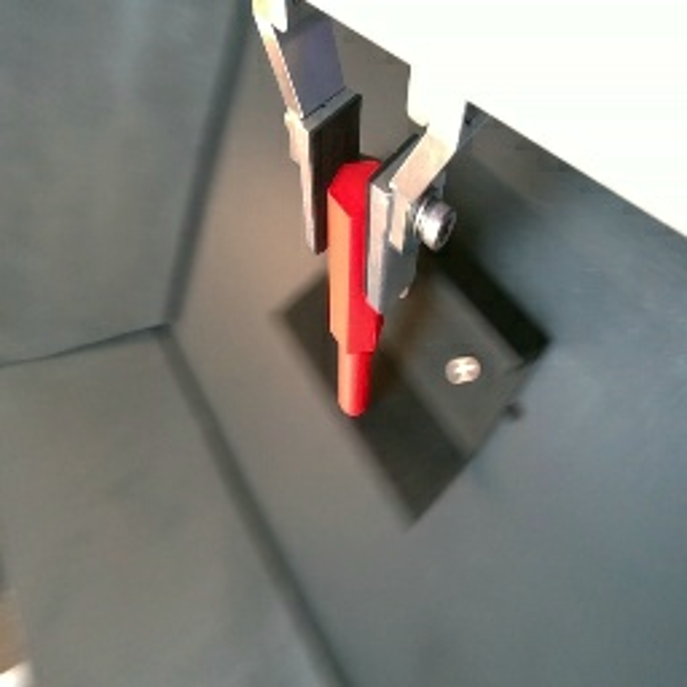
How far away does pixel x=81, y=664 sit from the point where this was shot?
I'd estimate 32.1cm.
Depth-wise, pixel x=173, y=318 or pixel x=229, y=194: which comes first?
The nearer one is pixel x=229, y=194.
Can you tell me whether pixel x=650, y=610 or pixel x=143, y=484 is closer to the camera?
Pixel x=650, y=610 is in front.
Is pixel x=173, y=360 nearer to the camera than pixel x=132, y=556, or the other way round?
That's pixel x=132, y=556.
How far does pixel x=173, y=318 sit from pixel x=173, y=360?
About 3.2cm.
